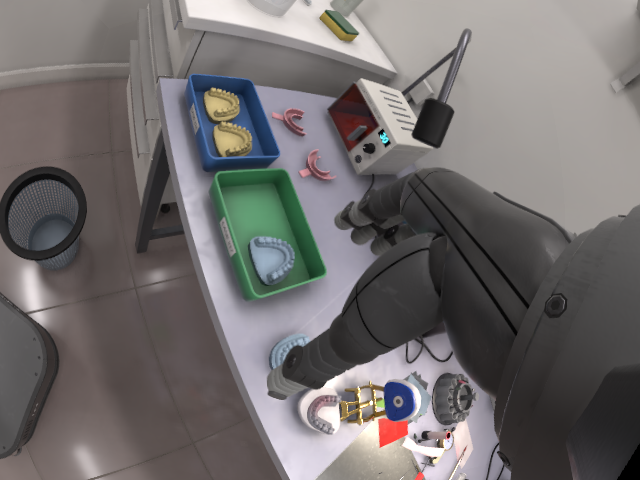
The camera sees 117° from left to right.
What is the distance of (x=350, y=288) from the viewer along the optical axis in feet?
1.698

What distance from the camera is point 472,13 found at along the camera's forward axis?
23.14 inches

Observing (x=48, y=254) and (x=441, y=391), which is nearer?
(x=441, y=391)

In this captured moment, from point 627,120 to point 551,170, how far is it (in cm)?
22.6

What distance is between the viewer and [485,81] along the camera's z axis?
0.623m

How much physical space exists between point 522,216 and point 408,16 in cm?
94.7

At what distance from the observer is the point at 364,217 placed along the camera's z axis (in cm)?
15.4

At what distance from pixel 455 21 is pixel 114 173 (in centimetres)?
132.9

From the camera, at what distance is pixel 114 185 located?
1.070 m

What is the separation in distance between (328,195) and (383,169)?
170 millimetres

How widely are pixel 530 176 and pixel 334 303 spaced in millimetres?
535

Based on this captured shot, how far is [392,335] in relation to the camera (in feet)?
0.266

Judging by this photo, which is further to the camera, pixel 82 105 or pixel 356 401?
pixel 82 105

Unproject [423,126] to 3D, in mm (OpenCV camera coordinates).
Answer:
(116, -127, 321)

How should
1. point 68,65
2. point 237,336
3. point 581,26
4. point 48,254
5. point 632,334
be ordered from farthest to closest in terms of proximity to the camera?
point 68,65, point 48,254, point 581,26, point 237,336, point 632,334

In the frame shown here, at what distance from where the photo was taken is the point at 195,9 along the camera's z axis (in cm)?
41.6

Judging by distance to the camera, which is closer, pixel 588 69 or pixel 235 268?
pixel 235 268

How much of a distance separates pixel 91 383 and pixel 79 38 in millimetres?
1408

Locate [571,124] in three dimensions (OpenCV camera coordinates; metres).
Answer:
(0.550, -0.253, 0.495)

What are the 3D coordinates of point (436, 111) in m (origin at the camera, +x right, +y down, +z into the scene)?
(0.129, -0.142, 0.310)

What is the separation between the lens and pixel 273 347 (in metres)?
0.396

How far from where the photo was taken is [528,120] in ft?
1.870

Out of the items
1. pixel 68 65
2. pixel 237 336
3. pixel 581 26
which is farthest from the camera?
pixel 68 65
